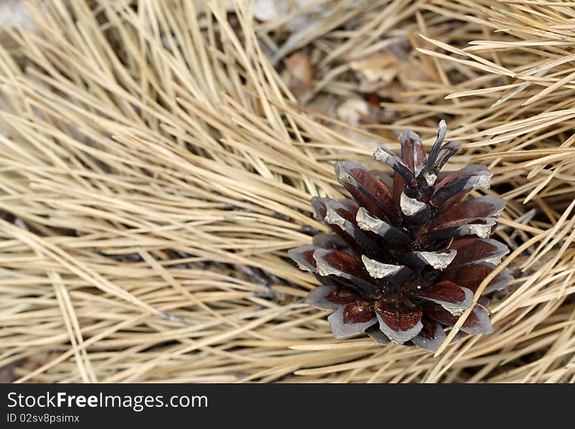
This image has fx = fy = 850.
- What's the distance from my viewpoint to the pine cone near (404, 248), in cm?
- The depth is 17.9 centimeters.
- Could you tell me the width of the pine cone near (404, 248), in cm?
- Looks like 4.6 centimeters.
